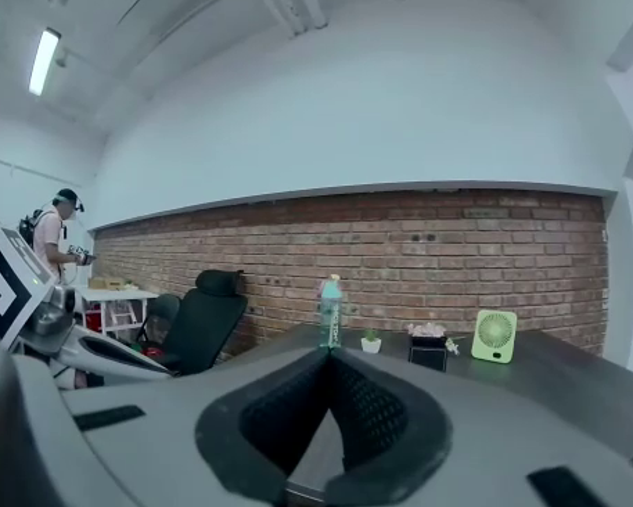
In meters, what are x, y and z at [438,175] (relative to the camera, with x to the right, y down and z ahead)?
(0.519, -0.337, 0.777)

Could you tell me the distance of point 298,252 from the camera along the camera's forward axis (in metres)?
1.15

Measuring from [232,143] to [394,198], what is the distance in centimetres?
107.7

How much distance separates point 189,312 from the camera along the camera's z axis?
1136mm

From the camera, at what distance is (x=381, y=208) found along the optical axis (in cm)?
99.4

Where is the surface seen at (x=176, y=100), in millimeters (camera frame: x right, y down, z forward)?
(-1480, -1560, 1672)

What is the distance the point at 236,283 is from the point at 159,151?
1.61 m

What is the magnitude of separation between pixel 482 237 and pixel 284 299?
1.07 metres

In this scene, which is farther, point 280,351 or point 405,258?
point 405,258

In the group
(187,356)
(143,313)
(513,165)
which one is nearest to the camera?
(513,165)

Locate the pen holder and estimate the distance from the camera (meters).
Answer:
(427, 349), 0.422 meters

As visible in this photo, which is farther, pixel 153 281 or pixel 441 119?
pixel 153 281

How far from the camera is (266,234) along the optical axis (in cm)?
123.6

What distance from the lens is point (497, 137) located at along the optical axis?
67.3 cm

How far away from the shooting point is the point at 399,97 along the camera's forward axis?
856 millimetres

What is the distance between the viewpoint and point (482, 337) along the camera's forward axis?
1.803 ft

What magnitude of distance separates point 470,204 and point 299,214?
0.89m

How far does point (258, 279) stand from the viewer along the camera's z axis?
1.23 m
